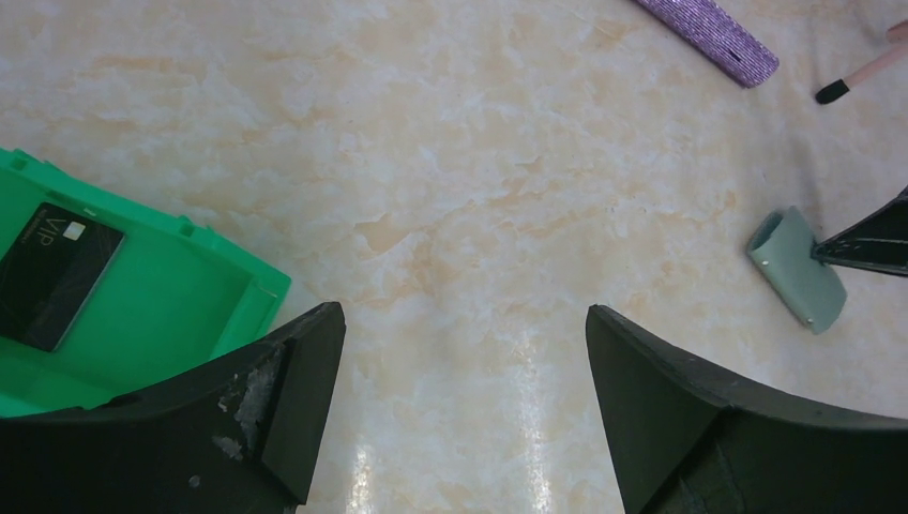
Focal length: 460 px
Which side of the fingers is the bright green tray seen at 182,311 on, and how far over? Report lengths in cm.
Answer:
left by 19.2 cm
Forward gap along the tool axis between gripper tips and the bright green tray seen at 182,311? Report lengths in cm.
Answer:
9.4 cm
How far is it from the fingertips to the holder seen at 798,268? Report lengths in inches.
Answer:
17.3 in
